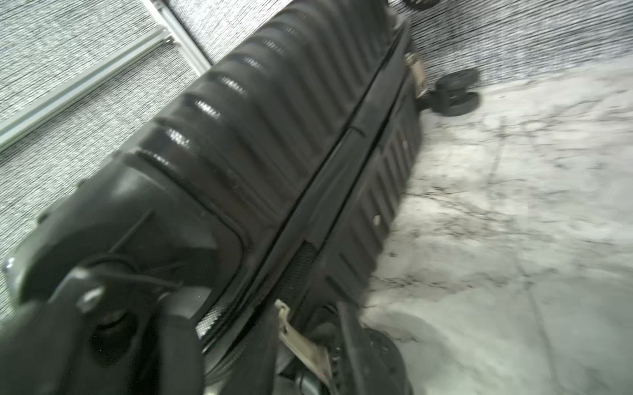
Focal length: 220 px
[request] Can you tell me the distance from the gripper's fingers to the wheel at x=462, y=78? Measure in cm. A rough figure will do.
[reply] 39 centimetres
